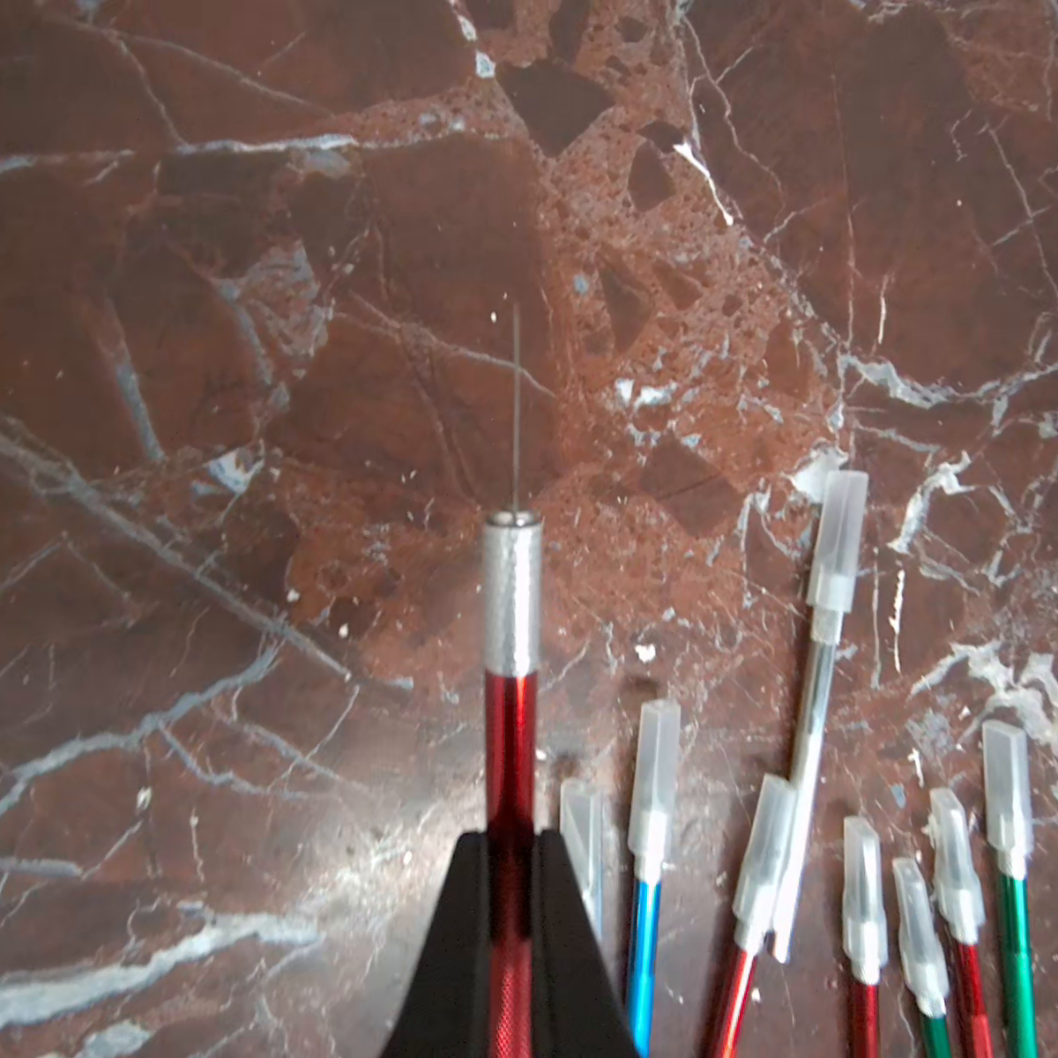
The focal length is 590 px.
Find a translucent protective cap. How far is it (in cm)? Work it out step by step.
Pixel: (663, 718)
Endpoints: (644, 880), (664, 699)
Apparent span = √((664 - 644)² + (880 - 699)²) = 182 px
Actual span ≈ 4.9 cm
Distance = focal length × actual span / apparent span = 590 × 4.9 / 182 = 15.9 cm
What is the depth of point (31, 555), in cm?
13.9
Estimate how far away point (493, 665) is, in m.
0.081
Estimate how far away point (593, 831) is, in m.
0.165
